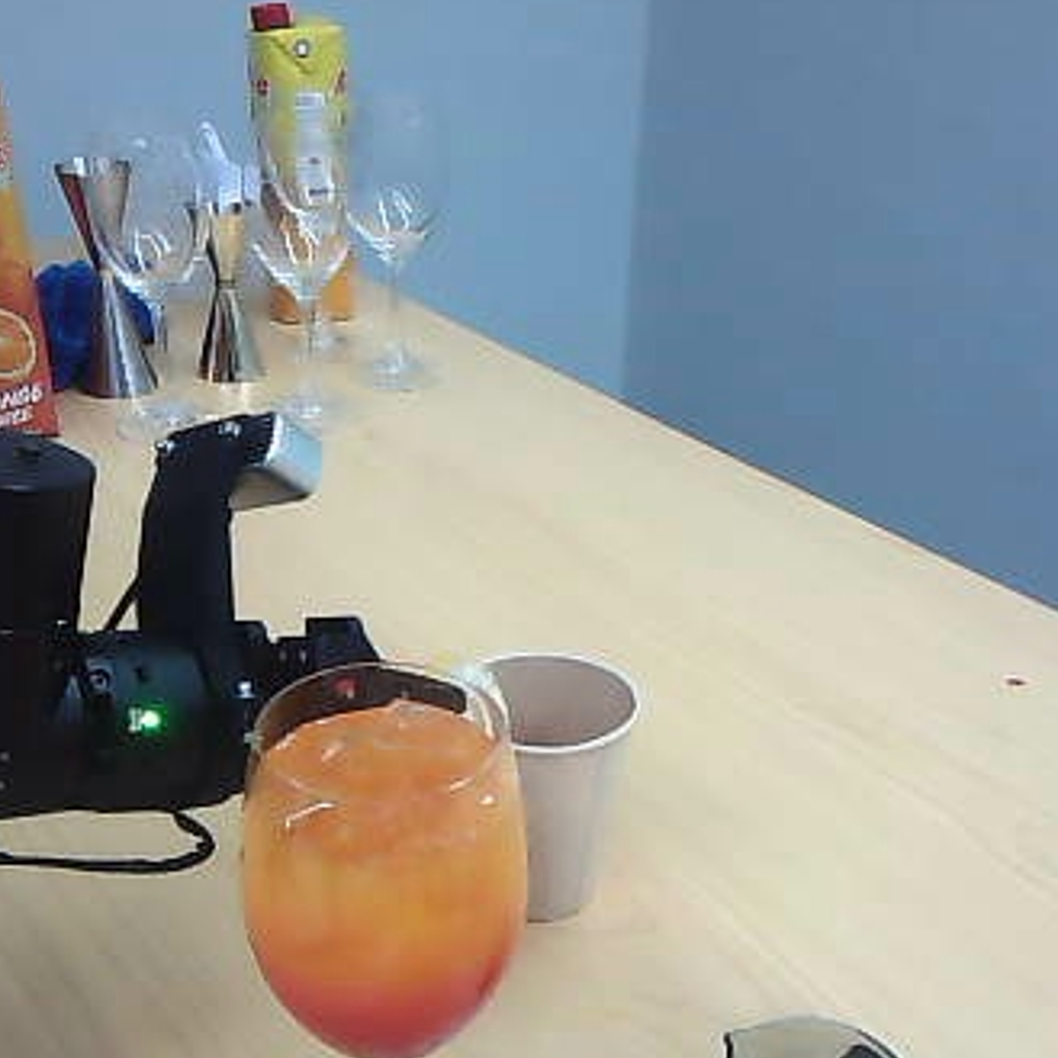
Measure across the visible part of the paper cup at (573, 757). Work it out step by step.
Actual span: about 9.1 cm
Edge pixels: (555, 655), (594, 870)
Span in the image = sqrt((594 - 555)^2 + (870 - 655)^2) = 219 px
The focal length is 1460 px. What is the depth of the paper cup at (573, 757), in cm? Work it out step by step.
Depth = focal length * actual span / span in the image = 1460 * 9.1 / 219 = 60.7 cm
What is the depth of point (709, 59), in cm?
213.0
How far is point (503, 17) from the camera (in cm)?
201.2
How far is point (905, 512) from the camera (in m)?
2.094
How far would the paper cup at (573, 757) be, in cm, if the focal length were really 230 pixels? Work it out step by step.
Depth = focal length * actual span / span in the image = 230 * 9.1 / 219 = 9.6 cm
